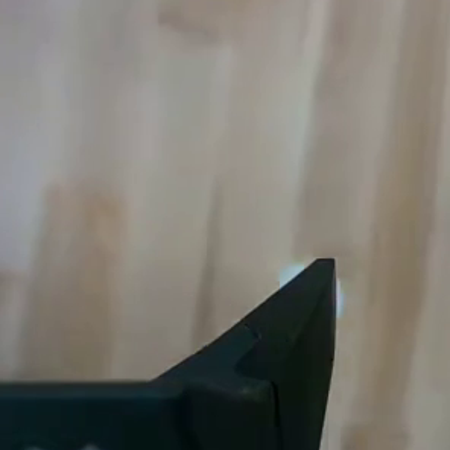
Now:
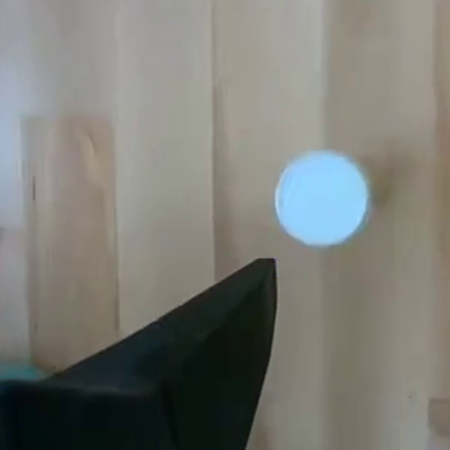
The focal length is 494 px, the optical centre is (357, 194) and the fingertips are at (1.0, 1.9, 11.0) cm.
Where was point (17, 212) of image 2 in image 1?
[26, 261]
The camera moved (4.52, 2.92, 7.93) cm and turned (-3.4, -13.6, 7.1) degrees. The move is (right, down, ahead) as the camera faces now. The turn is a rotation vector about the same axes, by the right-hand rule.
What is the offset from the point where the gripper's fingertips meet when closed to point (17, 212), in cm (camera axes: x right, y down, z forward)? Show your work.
Same point in image 1: (26, 261)
Lens distortion: small
Without the rotation = (26, 261) rotated by (3.4, 13.6, -7.1) degrees = (184, 254)
Parallax in x = 184 - 17 = 167 px
Pixels from centre = 184 - 357 = -173 px
Depth = (focal length * move right - pixels from centre * move ahead) / parallax = (494 * 4.52 - (-173) * 7.93) / 167 = (2232.88 - (-1371.89)) / 167 = 3604.77 / 167 = 21.6 cm
Right of the camera = (x - centre x) * depth / focal length = (17 - 357) * 21.6 / 494 = -14.9 cm
Down from the camera = (y - centre y) * depth / focal length = (212 - 194) * 21.6 / 494 = 0.8 cm
Offset = (right, down, depth) - fingertips = (-14.9, 0.8, 21.6) - (1.0, 1.9, 11.0) = (-15.9, -1.1, 10.6) cm
Between the fingers? no
